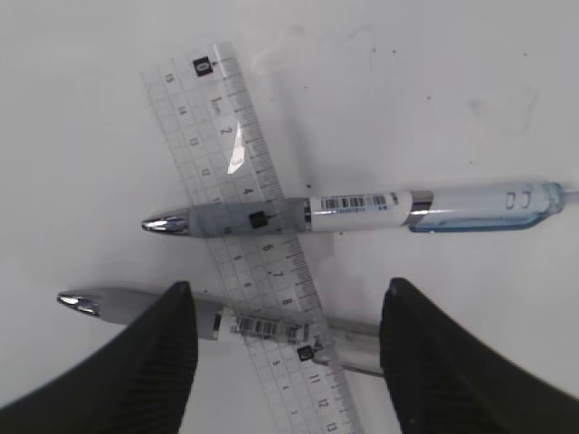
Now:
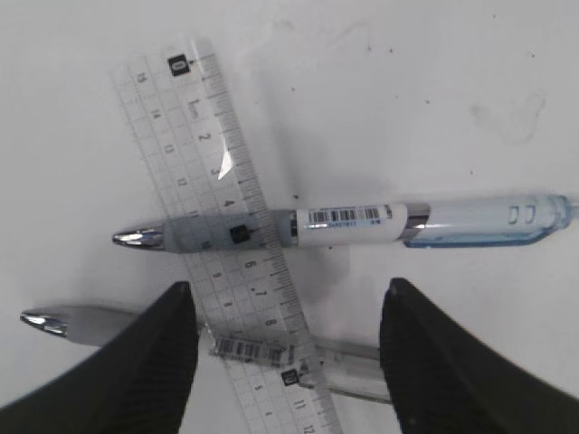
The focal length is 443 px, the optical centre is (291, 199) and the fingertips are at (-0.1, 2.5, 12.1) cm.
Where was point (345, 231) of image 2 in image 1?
[354, 217]
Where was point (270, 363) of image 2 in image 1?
[286, 340]
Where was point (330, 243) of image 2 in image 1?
[341, 229]
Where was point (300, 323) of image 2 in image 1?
[314, 302]
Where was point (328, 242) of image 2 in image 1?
[339, 228]
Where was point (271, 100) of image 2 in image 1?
[285, 98]
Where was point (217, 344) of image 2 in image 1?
[238, 322]
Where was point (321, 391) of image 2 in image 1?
[334, 366]
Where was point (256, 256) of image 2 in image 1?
[273, 240]
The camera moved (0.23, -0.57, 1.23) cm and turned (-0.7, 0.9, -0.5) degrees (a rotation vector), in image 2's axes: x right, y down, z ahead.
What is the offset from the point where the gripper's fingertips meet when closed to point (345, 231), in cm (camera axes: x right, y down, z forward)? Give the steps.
Same point in image 1: (354, 217)
Lens distortion: small
Corrected for the turn = (354, 217) rotated by (0.7, -0.9, 0.5) degrees = (347, 212)
Parallax in y = 212 - 231 = -19 px
Pixels from centre = 212 - 199 = 13 px
Depth = (focal length × move down - pixels from centre × move ahead) / parallax = (443 × (-0.57) - 13 × 1.23) / (-19) = (-252.51 - 15.99) / (-19) = -268.5 / (-19) = 14.1 cm
Right of the camera = (x - centre x) × depth / focal length = (345 - 291) × 14.1 / 443 = 1.7 cm
Down from the camera = (y - centre y) × depth / focal length = (231 - 199) × 14.1 / 443 = 1.0 cm
From the fingertips = (right, down, depth) - fingertips = (1.7, 1.0, 14.1) - (-0.1, 2.5, 12.1) = (1.8, -1.5, 2.0) cm
Between the fingers? no
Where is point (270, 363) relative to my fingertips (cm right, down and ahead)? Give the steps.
Same point in image 1: (286, 340)
Lens distortion: small
Corrected for the turn = (286, 340) rotated by (0.7, -0.9, 0.5) degrees = (278, 334)
Parallax in y = 334 - 363 = -29 px
Pixels from centre = 334 - 199 = 135 px
Depth = (focal length × move down - pixels from centre × move ahead) / parallax = (443 × (-0.57) - 135 × 1.23) / (-29) = (-252.51 - 166.05) / (-29) = -418.56 / (-29) = 14.4 cm
Right of the camera = (x - centre x) × depth / focal length = (270 - 291) × 14.4 / 443 = -0.7 cm
Down from the camera = (y - centre y) × depth / focal length = (363 - 199) × 14.4 / 443 = 5.3 cm
From the fingertips = (right, down, depth) - fingertips = (-0.7, 5.3, 14.4) - (-0.1, 2.5, 12.1) = (-0.6, 2.8, 2.3) cm
Between the fingers? no
